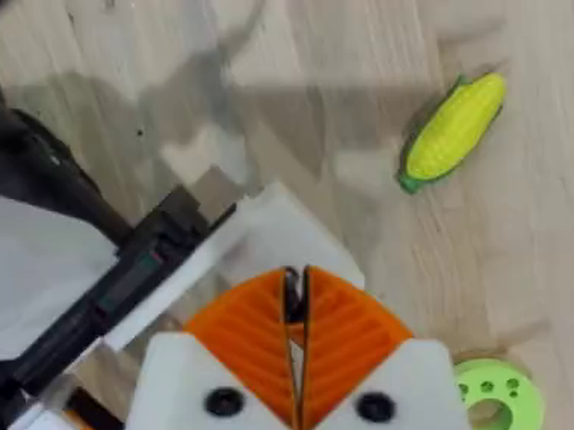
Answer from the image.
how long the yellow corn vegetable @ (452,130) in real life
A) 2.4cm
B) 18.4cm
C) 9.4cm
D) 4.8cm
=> C
